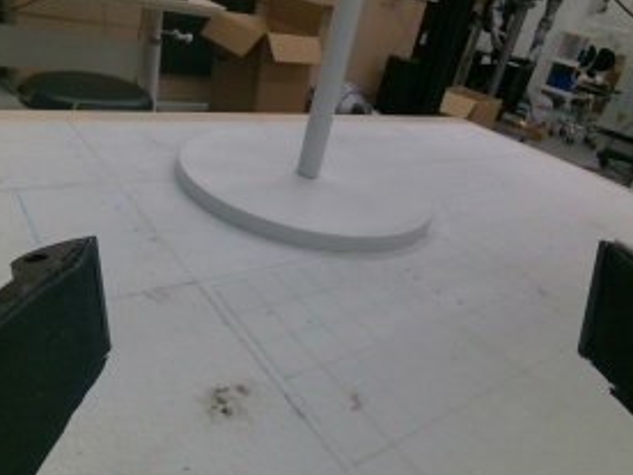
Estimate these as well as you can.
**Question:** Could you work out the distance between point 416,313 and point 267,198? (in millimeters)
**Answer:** 133

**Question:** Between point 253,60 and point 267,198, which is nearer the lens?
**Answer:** point 267,198

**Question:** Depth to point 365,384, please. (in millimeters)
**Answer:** 227

